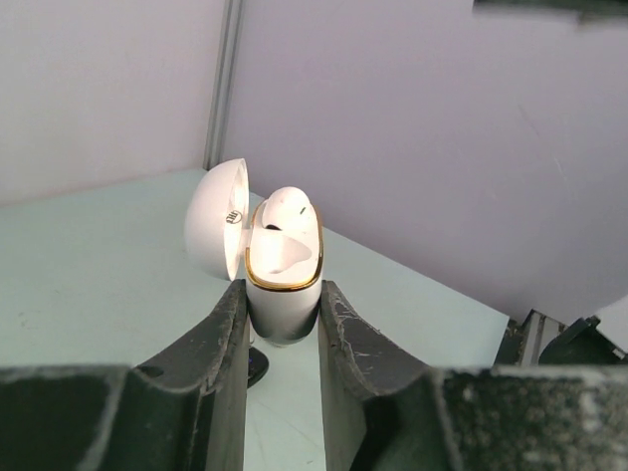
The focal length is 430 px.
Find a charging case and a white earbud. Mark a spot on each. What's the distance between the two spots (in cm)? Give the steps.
Charging case: at (226, 237), depth ≈ 11.6 cm
White earbud: at (285, 216), depth ≈ 13.5 cm
Difference in the image plane ≈ 1.7 cm
Depth difference = 13.5 − 11.6 = 1.9 cm
Total distance = √(difference in the image plane² + depth difference²) = √(1.7² + 1.9²) = 2.5 cm
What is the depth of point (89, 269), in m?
0.56
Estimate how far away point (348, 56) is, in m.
0.77
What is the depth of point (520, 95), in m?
0.65
